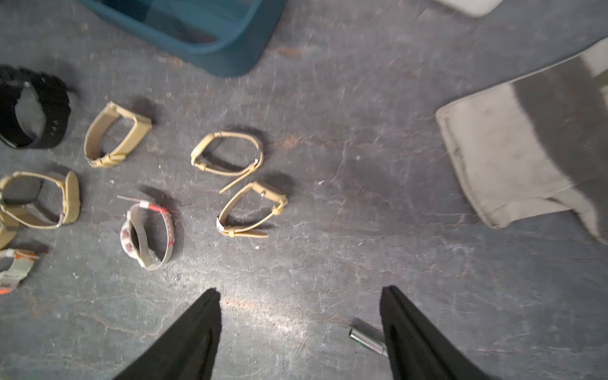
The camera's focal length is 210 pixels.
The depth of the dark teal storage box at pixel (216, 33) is 0.25 metres.
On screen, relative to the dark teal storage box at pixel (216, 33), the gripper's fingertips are lower.
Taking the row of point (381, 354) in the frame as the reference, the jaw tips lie above it.
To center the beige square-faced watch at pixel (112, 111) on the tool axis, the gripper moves 0.21 metres left and 0.05 metres up.
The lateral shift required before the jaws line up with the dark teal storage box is 0.10 metres left.
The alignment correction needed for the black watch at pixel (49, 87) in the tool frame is 0.27 metres left and 0.07 metres up.
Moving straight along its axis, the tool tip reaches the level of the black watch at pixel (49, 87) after 0.19 metres.
